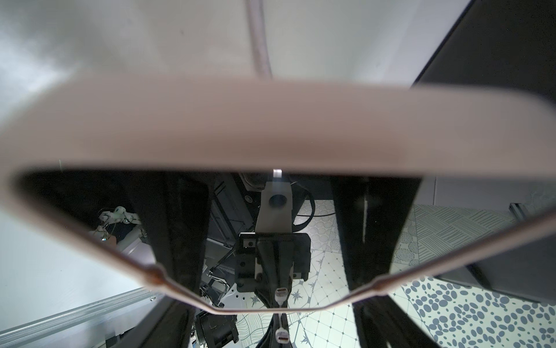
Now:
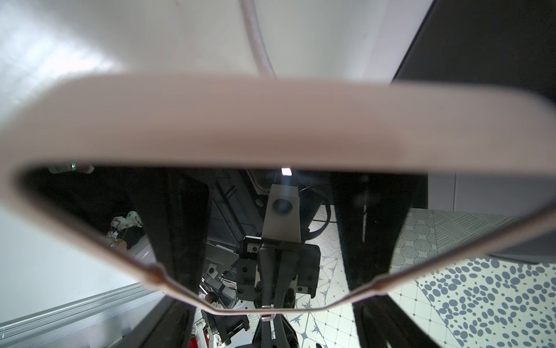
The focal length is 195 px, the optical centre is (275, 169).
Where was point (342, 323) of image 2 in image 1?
[332, 334]
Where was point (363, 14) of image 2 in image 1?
[379, 46]
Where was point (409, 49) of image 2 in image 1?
[419, 77]
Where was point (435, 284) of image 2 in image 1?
[426, 299]
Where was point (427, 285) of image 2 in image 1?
[418, 300]
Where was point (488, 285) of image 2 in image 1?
[478, 303]
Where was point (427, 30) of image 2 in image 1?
[440, 63]
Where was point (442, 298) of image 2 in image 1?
[433, 314]
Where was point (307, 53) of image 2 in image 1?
[319, 81]
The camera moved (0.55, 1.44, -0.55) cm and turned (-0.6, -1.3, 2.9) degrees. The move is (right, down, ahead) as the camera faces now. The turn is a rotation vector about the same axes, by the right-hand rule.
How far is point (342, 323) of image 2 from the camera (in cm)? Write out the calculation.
Match in image 1: (332, 334)
Lens distortion: small, but non-square pixels can throw off triangulation
Depth ~ 64.9 cm
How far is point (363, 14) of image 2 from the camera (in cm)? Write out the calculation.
Match in image 1: (379, 46)
Lens distortion: small, but non-square pixels can throw off triangulation
Depth ~ 10.5 cm
